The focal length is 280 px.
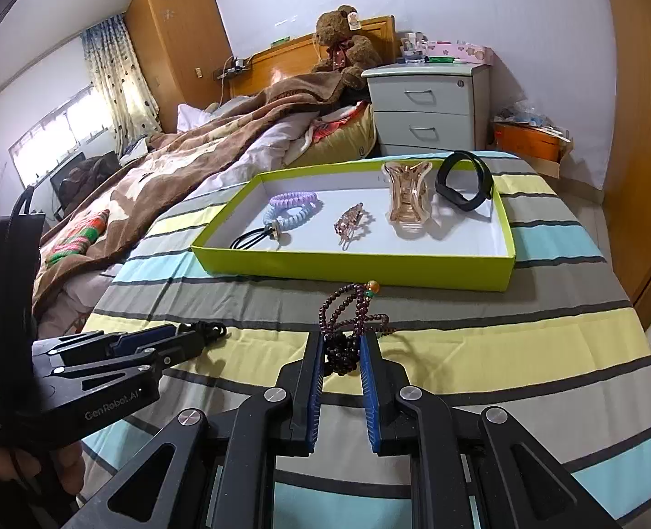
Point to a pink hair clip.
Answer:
(348, 223)

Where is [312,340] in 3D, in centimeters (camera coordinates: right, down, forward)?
(-0.5, 3.1, 11.1)

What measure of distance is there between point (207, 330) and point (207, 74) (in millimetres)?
2316

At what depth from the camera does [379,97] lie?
0.888 m

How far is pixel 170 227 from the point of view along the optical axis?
15.48 inches

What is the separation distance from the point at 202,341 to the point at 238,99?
6.658ft

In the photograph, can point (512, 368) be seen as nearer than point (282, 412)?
No

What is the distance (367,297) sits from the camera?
5.18 inches

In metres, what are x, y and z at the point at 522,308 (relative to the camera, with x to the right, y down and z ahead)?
(0.134, 0.029, 0.156)

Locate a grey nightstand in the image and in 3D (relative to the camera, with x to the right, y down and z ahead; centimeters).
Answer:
[425,105], at (33.5, -54.8, 80.5)

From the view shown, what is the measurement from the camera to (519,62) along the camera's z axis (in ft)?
2.457

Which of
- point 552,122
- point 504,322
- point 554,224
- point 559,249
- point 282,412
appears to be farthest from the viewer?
point 552,122

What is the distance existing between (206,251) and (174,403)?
0.452ft

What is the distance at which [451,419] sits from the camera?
62 millimetres

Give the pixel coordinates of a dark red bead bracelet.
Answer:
(348, 324)

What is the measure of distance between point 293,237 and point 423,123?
33.08 inches

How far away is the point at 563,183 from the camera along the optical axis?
0.944 meters

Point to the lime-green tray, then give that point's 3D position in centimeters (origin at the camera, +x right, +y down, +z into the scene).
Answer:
[355, 268], at (2.1, 0.3, 19.9)

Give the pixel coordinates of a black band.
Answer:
(464, 180)

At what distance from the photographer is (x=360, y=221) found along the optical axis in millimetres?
268

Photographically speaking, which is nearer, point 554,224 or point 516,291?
point 516,291

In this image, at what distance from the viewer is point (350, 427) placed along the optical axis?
5.35 inches
